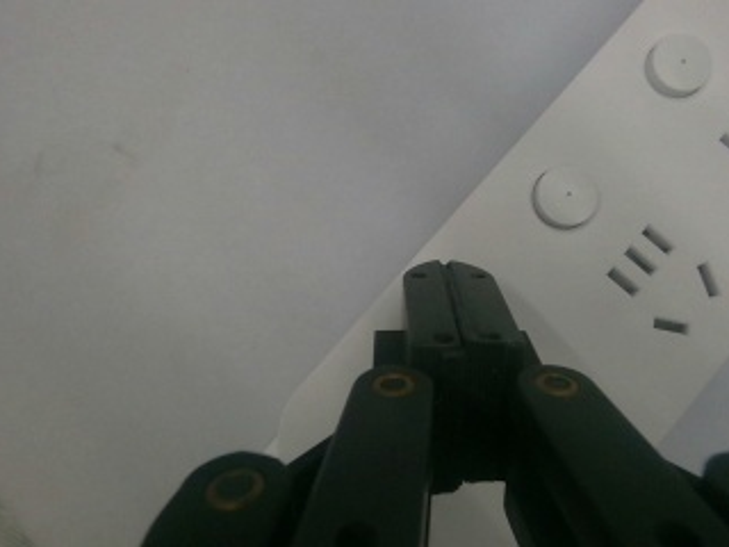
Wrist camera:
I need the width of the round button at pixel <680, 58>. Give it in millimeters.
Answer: 15 millimeters.
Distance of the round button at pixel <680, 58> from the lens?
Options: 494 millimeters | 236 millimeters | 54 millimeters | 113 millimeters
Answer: 113 millimeters
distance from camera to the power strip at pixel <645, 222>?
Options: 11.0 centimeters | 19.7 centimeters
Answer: 11.0 centimeters
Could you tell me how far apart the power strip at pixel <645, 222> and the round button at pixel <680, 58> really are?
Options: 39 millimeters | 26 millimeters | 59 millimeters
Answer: 39 millimeters
